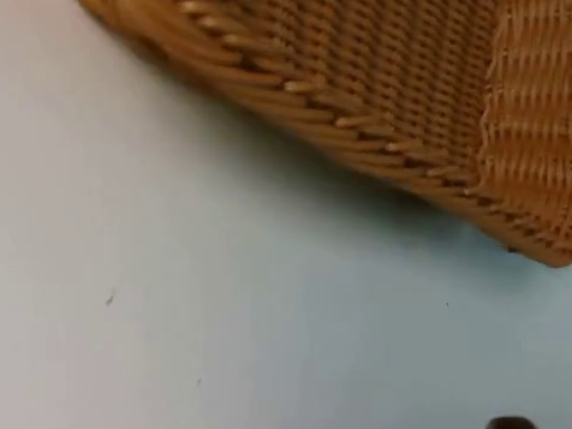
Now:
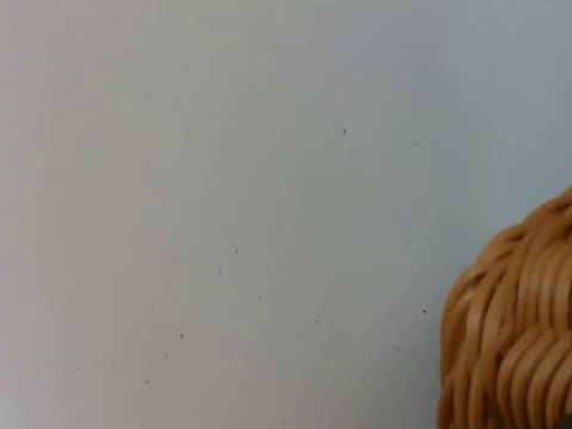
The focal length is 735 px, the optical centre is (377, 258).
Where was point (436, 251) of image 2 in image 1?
out of view
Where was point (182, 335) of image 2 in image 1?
out of view
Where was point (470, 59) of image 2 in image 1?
out of view
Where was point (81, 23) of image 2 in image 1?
out of view
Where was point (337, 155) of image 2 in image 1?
out of view
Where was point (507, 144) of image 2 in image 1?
out of view
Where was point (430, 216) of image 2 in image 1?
out of view
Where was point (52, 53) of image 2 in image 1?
out of view
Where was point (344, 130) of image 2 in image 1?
out of view
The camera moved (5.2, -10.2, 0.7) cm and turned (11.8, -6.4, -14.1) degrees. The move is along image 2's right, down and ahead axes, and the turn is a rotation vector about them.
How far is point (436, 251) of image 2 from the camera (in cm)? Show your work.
In image 1: out of view, so can't triangulate
Depth ~ 35.2 cm
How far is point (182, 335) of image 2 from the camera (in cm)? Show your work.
In image 1: out of view, so can't triangulate
Depth ~ 25.7 cm
